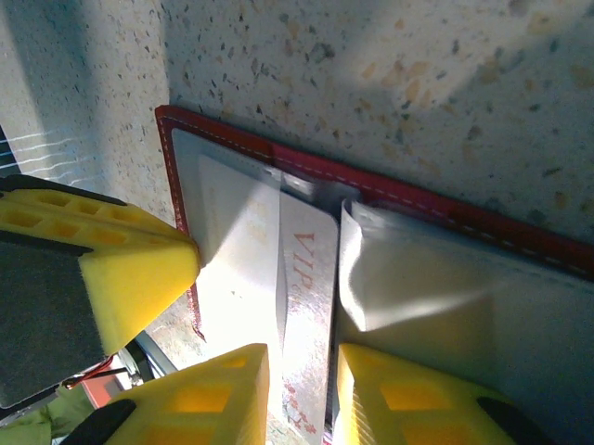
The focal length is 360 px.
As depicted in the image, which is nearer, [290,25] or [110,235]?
[290,25]

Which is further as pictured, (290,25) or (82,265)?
(82,265)

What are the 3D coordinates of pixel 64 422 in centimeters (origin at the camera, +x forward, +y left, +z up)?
(100.2, 65.2, -54.7)

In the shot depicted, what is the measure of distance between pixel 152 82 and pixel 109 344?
0.281 feet

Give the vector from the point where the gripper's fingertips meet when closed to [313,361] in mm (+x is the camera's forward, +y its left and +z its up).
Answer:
(10, -3, -4)

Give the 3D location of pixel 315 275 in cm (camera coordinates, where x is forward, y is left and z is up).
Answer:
(8.8, -0.4, -1.2)

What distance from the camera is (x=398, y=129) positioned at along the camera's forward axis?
0.063 metres

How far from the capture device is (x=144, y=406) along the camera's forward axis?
61 mm

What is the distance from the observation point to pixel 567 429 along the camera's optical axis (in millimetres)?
60

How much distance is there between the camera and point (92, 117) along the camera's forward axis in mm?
184

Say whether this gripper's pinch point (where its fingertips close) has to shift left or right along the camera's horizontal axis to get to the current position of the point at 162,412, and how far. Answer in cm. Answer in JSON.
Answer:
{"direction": "left", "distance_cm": 2.4}

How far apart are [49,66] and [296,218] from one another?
204 mm

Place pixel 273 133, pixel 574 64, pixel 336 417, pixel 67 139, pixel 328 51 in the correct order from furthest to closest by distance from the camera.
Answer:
1. pixel 67 139
2. pixel 336 417
3. pixel 273 133
4. pixel 328 51
5. pixel 574 64

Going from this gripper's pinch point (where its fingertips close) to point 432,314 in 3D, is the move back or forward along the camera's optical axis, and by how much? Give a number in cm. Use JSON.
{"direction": "back", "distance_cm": 2.4}

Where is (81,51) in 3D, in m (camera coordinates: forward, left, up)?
(0.160, 0.097, 0.078)

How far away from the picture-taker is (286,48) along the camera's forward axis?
2.94 inches

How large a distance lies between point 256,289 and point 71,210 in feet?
0.222

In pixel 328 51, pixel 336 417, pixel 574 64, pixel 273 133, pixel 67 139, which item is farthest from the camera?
pixel 67 139

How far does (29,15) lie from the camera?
19.4cm

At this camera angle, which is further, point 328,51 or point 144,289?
point 144,289

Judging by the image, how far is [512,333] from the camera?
59 millimetres

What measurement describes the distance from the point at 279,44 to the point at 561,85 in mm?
52

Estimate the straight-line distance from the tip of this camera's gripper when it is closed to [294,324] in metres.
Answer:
0.012

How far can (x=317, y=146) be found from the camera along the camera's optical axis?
0.079 m

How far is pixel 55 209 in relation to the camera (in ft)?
0.386

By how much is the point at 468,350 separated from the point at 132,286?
0.093 m
